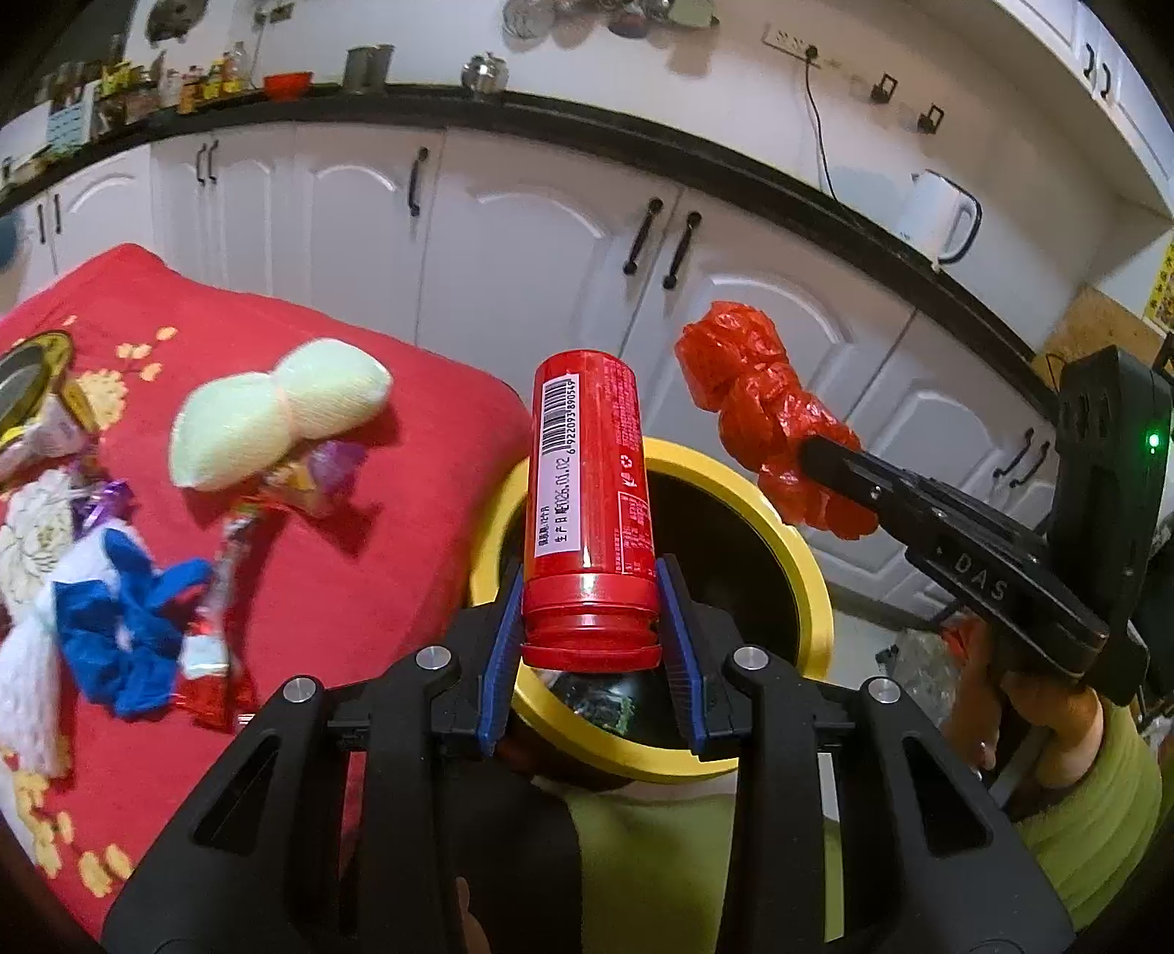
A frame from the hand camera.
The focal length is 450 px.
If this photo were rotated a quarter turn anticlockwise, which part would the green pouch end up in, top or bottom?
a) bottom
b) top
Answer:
a) bottom
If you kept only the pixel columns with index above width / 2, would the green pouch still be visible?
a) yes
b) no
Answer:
b) no
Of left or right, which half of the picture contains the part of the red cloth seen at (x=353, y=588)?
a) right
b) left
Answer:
b) left
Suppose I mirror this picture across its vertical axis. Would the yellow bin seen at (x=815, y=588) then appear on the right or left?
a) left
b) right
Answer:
a) left
